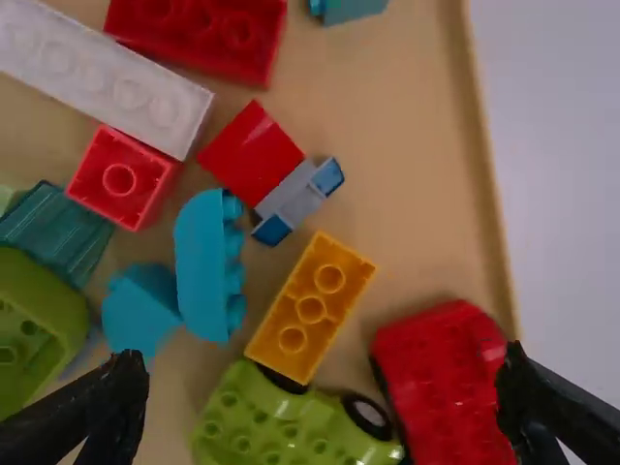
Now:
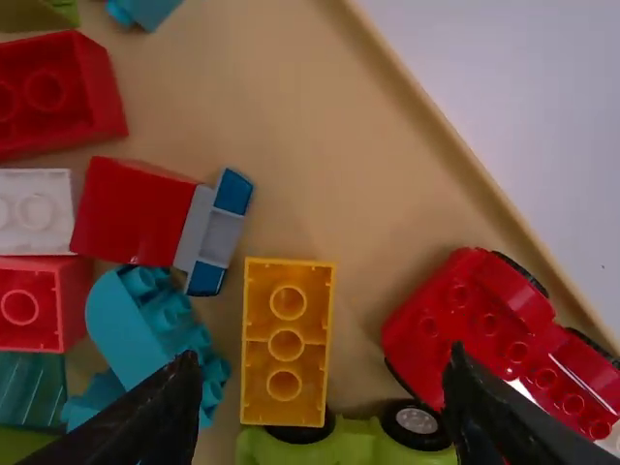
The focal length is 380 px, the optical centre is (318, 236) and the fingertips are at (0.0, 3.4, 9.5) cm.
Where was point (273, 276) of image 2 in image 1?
[328, 254]
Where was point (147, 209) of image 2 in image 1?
[264, 157]
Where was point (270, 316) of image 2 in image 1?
[309, 283]
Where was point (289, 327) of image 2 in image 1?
[320, 298]
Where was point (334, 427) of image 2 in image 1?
[309, 391]
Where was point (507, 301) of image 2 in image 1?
[481, 352]
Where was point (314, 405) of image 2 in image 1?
[306, 365]
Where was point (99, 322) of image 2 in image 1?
[187, 223]
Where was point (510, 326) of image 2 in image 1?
[473, 371]
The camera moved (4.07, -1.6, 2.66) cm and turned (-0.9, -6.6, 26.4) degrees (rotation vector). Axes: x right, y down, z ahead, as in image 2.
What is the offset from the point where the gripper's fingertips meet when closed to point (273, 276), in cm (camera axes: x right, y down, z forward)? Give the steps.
Match in image 1: (328, 254)
Lens distortion: small
Corrected for the turn = (328, 254) rotated by (0.9, 6.6, -26.4) degrees = (376, 232)
Shift in x = 376 - 273 = 103 px
Pixels from centre = 376 - 318 = 58 px
Depth = (focal length × move right - pixels from centre × move ahead) / shift = (380 × 4.07 - 58 × 2.66) / 103 = (1546.6 - 154.28) / 103 = 1392.32 / 103 = 13.5 cm
Right of the camera = (x - centre x) × depth / focal length = (273 - 318) × 13.5 / 380 = -1.6 cm
Down from the camera = (y - centre y) × depth / focal length = (276 - 236) × 13.5 / 380 = 1.4 cm
Offset = (right, down, depth) - fingertips = (-1.6, 1.4, 13.5) - (0.0, 3.4, 9.5) = (-1.6, -2.0, 4.0) cm
Between the fingers? no
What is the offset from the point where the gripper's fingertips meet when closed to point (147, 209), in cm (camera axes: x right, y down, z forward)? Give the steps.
Match in image 1: (264, 157)
Lens distortion: small
Corrected for the turn = (264, 157) rotated by (0.9, 6.6, -26.4) degrees = (276, 174)
Shift in x = 276 - 147 = 129 px
Pixels from centre = 276 - 318 = -42 px
Depth = (focal length × move right - pixels from centre × move ahead) / shift = (380 × 4.07 - (-42) × 2.66) / 129 = (1546.6 - (-111.72)) / 129 = 1658.32 / 129 = 12.9 cm
Right of the camera = (x - centre x) × depth / focal length = (147 - 318) × 12.9 / 380 = -5.8 cm
Down from the camera = (y - centre y) × depth / focal length = (209 - 236) × 12.9 / 380 = -0.9 cm
Offset = (right, down, depth) - fingertips = (-5.8, -0.9, 12.9) - (0.0, 3.4, 9.5) = (-5.8, -4.3, 3.4) cm
Between the fingers? no
